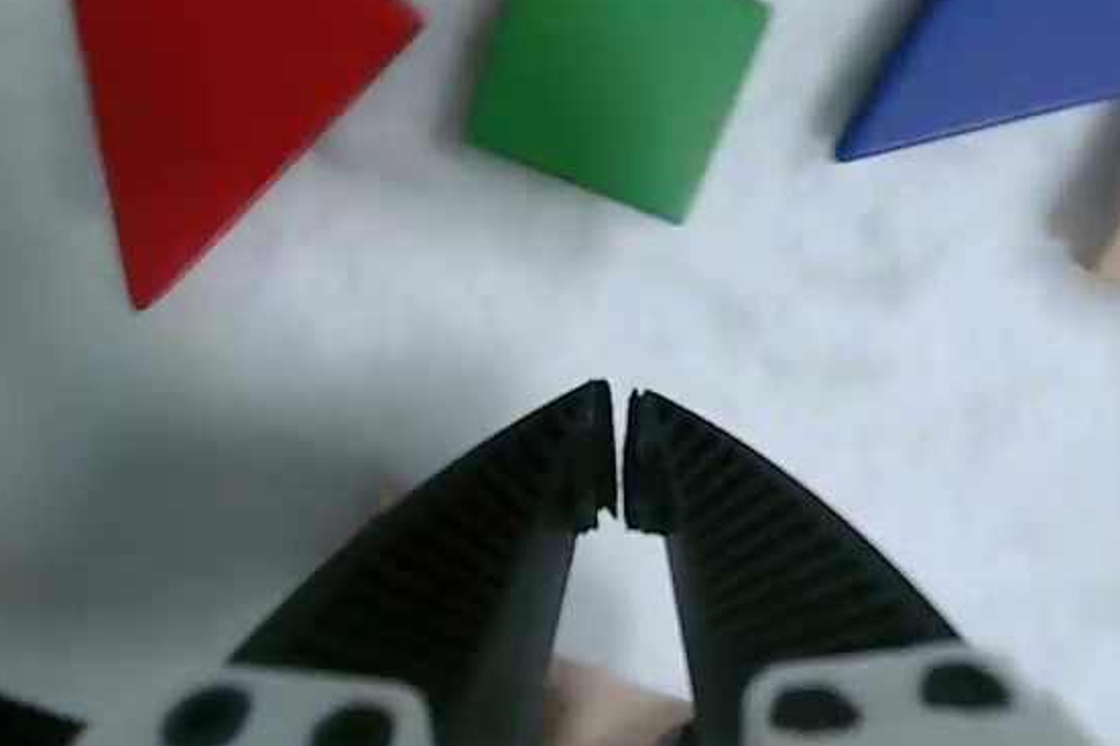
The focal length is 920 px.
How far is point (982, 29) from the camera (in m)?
0.133
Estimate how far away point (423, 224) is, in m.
0.152
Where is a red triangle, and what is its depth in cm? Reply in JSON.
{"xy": [194, 17], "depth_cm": 13.4}
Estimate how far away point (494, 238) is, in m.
0.153
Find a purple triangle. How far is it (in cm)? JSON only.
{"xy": [1029, 5], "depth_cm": 13.2}
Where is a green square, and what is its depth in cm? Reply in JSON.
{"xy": [618, 64], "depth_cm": 13.5}
